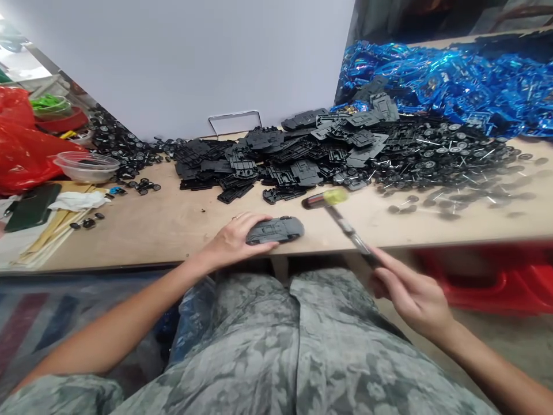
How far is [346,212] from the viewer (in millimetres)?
392

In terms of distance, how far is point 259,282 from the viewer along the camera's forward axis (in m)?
0.44

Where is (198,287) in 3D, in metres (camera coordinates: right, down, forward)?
(-0.272, 0.368, 0.620)

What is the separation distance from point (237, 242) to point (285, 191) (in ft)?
0.64

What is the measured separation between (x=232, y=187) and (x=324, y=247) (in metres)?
0.27

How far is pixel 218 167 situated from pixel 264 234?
282 mm

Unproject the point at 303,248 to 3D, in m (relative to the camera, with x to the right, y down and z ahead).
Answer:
(0.051, 0.105, 0.344)

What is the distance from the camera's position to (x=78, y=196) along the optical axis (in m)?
0.43

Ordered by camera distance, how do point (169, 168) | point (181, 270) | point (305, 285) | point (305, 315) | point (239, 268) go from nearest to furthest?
point (305, 315)
point (181, 270)
point (305, 285)
point (239, 268)
point (169, 168)

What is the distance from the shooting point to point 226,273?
1.377 ft

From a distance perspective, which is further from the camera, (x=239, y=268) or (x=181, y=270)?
(x=239, y=268)

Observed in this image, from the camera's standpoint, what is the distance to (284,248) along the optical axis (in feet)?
1.12

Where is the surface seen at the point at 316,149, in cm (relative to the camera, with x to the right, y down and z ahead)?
(10.0, -19.0, 44.2)

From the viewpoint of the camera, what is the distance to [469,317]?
0.88 metres

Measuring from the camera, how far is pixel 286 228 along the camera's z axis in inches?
13.74

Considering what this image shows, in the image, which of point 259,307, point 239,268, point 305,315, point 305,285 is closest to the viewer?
point 305,315

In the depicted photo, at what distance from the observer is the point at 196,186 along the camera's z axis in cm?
46.4

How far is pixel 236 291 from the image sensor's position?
0.42 metres

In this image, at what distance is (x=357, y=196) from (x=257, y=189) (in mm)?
233

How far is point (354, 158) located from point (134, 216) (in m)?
0.56

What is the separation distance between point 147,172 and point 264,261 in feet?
1.60

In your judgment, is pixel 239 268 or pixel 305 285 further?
pixel 239 268

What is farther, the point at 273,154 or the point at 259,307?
the point at 273,154
